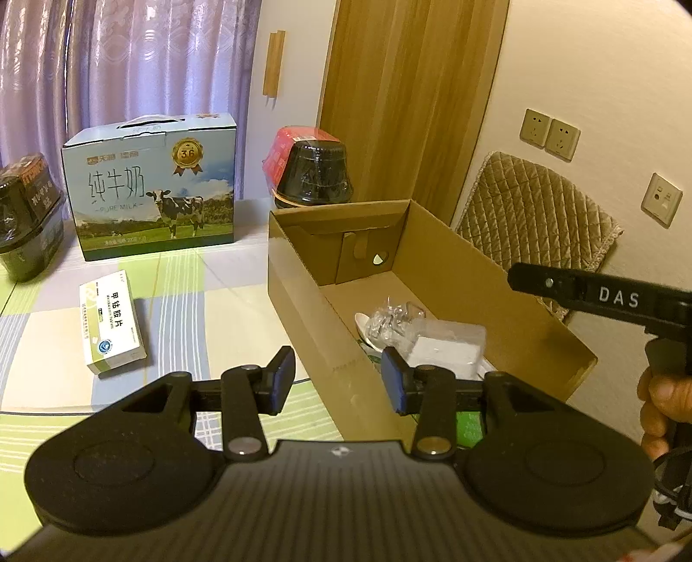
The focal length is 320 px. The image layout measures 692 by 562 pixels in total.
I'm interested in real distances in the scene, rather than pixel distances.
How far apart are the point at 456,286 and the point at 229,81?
1.23 m

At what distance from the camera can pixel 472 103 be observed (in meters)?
0.75

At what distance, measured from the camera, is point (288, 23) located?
0.71 meters

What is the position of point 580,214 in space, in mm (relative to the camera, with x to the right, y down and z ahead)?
(523, -135, 556)

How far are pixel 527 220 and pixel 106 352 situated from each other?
843 mm

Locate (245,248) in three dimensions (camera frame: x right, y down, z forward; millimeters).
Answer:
(-157, -46, 520)

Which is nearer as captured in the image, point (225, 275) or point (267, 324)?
point (267, 324)

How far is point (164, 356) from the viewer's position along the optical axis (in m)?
0.33

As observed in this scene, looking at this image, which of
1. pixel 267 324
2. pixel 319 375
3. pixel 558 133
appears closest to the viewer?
pixel 319 375

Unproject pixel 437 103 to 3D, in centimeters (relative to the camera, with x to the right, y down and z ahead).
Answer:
(24.5, -43.8, 71.1)

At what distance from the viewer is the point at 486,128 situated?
799 mm

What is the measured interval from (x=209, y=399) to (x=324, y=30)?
722 millimetres

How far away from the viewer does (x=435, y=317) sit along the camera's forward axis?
0.46 m

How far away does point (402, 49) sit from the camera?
58.4 cm

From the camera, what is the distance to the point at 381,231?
0.46 metres

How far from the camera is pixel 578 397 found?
25.16 inches

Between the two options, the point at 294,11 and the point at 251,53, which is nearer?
the point at 294,11

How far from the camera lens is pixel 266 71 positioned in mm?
852

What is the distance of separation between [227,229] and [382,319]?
291 mm

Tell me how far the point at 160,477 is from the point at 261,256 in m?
0.48

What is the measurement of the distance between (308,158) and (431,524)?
47.2 cm

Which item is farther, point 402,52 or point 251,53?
point 251,53

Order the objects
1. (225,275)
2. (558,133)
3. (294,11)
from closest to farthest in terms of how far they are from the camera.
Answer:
(225,275) → (558,133) → (294,11)
